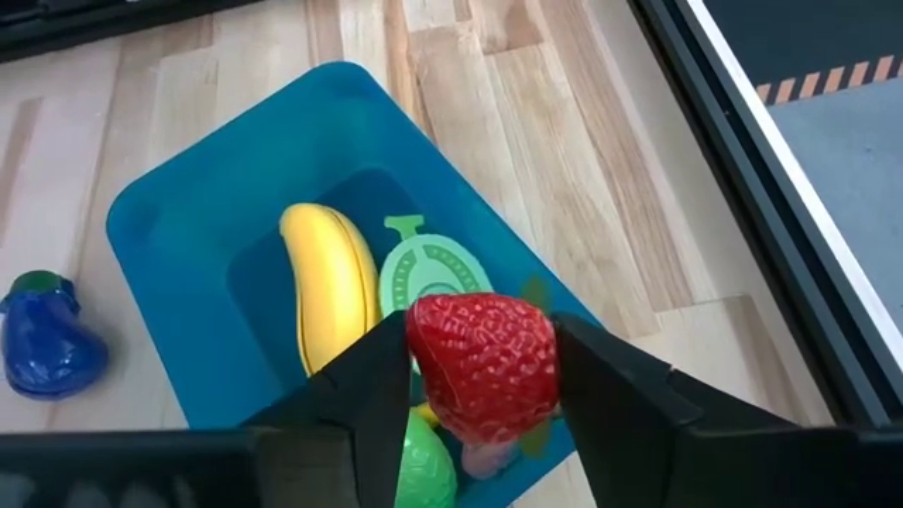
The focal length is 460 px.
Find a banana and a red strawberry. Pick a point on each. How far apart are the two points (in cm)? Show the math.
Banana: at (329, 305), depth ≈ 19.9 cm
Red strawberry: at (481, 363), depth ≈ 9.2 cm
Gap in the image plane ≈ 5.8 cm
Depth gap = 19.9 - 9.2 = 10.7 cm
Straight-line distance = √(gap in the image plane² + depth gap²) = √(5.8² + 10.7²) = 12.2 cm
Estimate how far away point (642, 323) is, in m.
0.208
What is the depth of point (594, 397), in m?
0.083
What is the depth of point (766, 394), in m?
0.190
